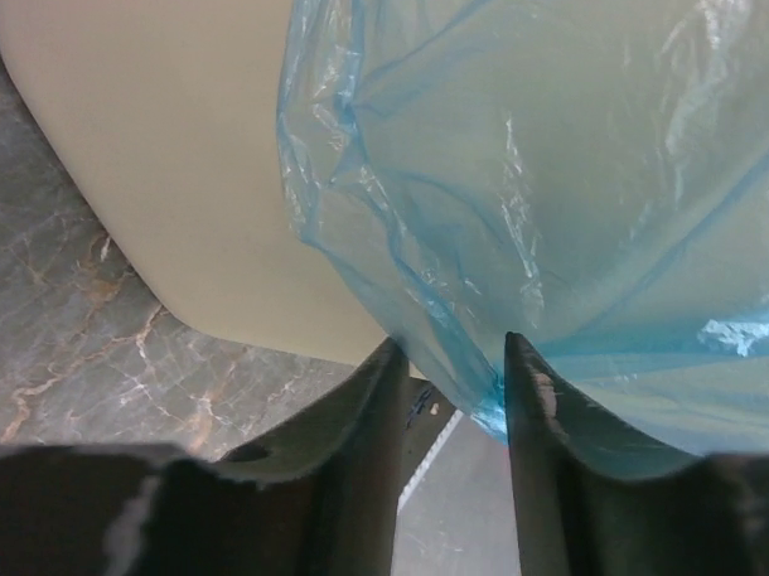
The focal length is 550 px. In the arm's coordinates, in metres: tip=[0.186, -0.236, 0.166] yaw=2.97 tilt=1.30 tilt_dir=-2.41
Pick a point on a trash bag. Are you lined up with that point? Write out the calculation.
Trash bag: pixel (639, 167)
Where the gripper would land if lowered straight down: (444, 342)
Gap right in the picture ≈ 0.026 m
Gap up in the picture ≈ 0.049 m
Picture right, in the arm's axes = (cos(yaw), sin(yaw)) = (cos(2.97), sin(2.97)) = (-0.985, 0.171)
Picture up, in the arm's axes = (-sin(yaw), cos(yaw)) = (-0.171, -0.985)
Move = gap right × picture right + gap up × picture up = 0.026 × (-0.985, 0.171) + 0.049 × (-0.171, -0.985) = (-0.034, -0.044) m
Goal = tip + move = (0.186, -0.236) + (-0.034, -0.044) = (0.152, -0.280) m
Distance to move = √((-0.034)² + (-0.044)²) = 0.056 m
Lined up (within 0.02 m)? 0.056 ≥ 0.02, so no
